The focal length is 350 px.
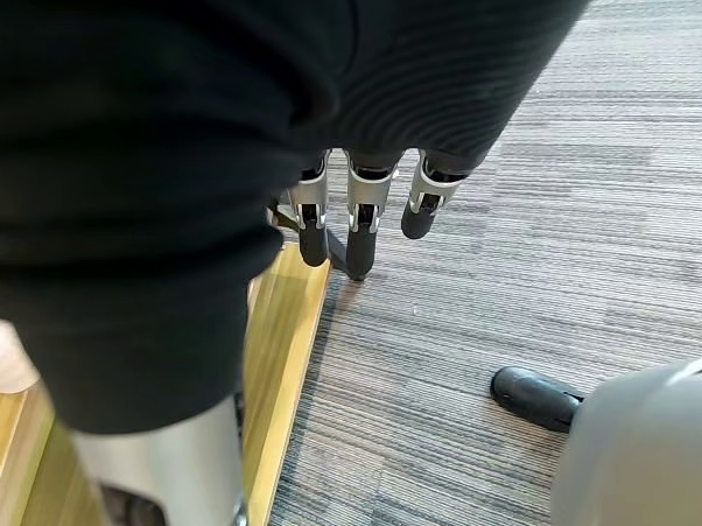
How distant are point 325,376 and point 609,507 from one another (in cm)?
43.8

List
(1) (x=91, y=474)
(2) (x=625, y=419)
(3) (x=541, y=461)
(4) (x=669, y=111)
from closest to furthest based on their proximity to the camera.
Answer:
(1) (x=91, y=474)
(2) (x=625, y=419)
(3) (x=541, y=461)
(4) (x=669, y=111)

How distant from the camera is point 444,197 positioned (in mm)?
141

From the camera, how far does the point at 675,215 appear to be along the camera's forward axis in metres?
0.484

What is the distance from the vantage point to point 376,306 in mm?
582

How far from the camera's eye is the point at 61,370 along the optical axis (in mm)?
49

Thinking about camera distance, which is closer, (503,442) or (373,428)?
(503,442)

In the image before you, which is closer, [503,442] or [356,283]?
[503,442]

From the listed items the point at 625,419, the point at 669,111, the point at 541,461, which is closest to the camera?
the point at 625,419

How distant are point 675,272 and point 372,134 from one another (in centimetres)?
57.4

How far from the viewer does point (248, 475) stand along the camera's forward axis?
46.5 centimetres

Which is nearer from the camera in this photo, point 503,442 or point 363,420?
point 503,442

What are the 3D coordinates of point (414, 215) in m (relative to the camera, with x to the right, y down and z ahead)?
(0.028, -0.021, 0.159)

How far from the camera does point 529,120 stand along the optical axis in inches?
22.99

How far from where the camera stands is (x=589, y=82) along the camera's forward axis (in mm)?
571

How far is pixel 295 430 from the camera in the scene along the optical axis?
1.862ft

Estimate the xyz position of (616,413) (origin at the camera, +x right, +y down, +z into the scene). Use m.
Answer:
(0.155, 0.088, 0.208)

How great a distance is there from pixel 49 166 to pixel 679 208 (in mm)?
653

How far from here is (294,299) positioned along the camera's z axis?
1.678ft

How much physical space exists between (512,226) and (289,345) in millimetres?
379

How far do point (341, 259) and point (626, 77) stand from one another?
1.696 feet

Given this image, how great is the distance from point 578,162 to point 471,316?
280mm

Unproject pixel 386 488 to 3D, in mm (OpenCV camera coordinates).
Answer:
(52, 328, 503)
